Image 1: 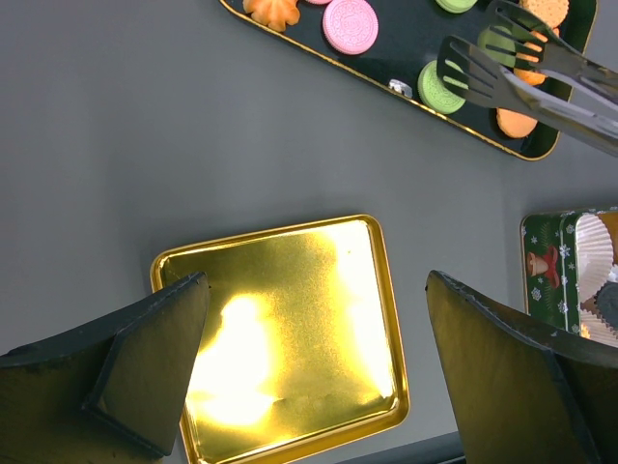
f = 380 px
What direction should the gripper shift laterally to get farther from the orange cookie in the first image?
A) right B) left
B)
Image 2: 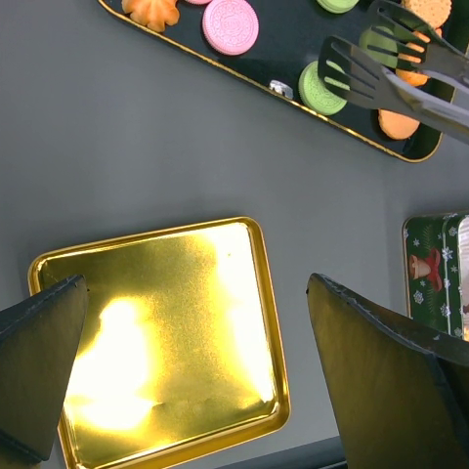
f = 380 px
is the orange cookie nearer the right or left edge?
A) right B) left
A)
